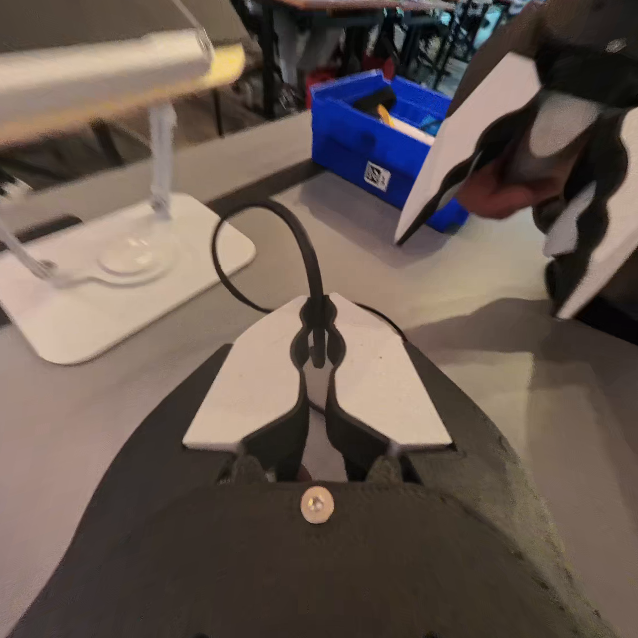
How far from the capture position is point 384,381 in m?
0.079

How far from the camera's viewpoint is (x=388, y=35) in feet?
8.816

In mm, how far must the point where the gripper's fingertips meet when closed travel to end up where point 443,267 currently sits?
291

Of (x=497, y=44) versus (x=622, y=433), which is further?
(x=622, y=433)

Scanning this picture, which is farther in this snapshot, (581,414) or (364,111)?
(364,111)

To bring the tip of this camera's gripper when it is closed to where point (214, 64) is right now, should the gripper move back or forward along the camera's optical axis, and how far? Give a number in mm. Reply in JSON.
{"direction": "forward", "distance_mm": 84}

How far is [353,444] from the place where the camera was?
2.75 inches

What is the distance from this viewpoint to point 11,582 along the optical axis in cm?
15.5

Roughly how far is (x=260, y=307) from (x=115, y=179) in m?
0.307

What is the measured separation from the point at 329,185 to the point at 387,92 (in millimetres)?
165

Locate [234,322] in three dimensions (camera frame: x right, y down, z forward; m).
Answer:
(-0.087, 0.004, 0.274)

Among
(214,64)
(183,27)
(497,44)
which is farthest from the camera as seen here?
(214,64)

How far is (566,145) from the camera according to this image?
0.148 meters

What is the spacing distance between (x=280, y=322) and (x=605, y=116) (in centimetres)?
19.2

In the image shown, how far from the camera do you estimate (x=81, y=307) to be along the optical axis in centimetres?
25.4

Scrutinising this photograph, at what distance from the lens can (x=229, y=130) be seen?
6.737ft

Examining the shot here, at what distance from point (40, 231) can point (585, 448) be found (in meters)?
0.616

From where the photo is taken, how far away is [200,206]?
0.362m

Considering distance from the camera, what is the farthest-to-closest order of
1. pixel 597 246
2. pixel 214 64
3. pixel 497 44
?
pixel 214 64, pixel 497 44, pixel 597 246

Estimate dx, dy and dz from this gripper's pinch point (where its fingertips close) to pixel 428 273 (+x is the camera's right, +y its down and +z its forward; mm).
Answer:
(147, -50, 216)

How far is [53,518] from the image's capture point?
0.173 metres

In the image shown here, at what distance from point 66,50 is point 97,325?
0.638 feet

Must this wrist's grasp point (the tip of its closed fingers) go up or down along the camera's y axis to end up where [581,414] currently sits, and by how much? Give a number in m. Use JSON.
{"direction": "down", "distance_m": 0.109}

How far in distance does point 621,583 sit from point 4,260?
607 mm

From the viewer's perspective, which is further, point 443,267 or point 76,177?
point 76,177

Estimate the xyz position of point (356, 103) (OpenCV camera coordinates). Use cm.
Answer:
(5.6, -31.9, 39.6)

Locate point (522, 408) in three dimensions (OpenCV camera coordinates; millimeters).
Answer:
(204, 90, 269)
